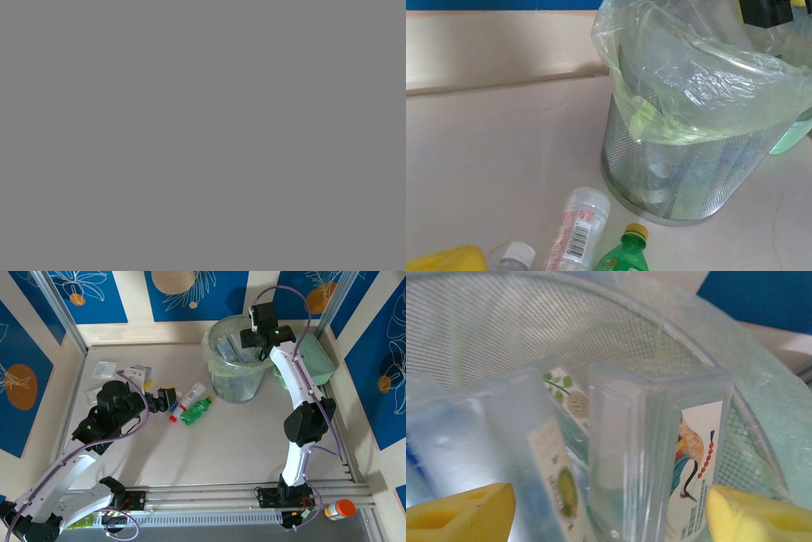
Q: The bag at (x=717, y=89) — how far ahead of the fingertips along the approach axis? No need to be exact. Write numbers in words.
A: Twenty-one centimetres
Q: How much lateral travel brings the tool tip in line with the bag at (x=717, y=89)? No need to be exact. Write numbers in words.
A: Six centimetres to the right
